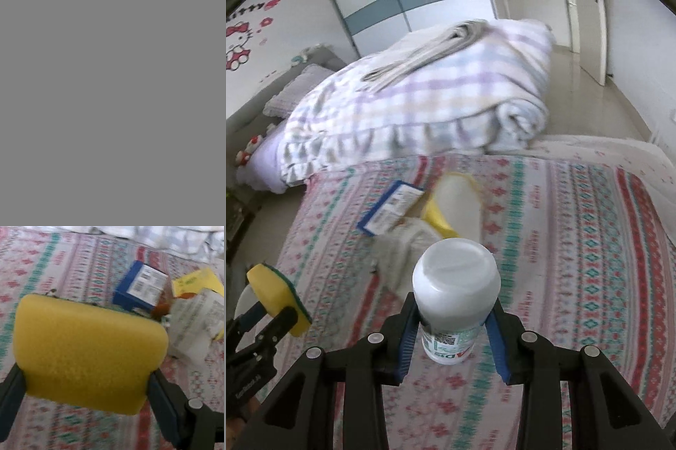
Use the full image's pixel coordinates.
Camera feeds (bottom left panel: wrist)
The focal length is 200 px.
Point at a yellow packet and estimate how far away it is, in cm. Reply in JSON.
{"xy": [200, 279], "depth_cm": 24.3}
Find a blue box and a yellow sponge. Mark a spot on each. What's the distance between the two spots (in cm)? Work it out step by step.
Blue box: at (142, 286), depth ≈ 25.8 cm
Yellow sponge: at (90, 357), depth ≈ 10.0 cm
Offset in the image plane ≈ 9.5 cm
Depth offset = 25.8 − 10.0 = 15.8 cm
Total distance = √(offset in the image plane² + depth offset²) = √(9.5² + 15.8²) = 18.4 cm
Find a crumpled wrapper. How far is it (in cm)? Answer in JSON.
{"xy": [200, 318], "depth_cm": 20.3}
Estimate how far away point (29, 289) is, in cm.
26.2
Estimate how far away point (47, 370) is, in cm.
10.3
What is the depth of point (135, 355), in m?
0.099
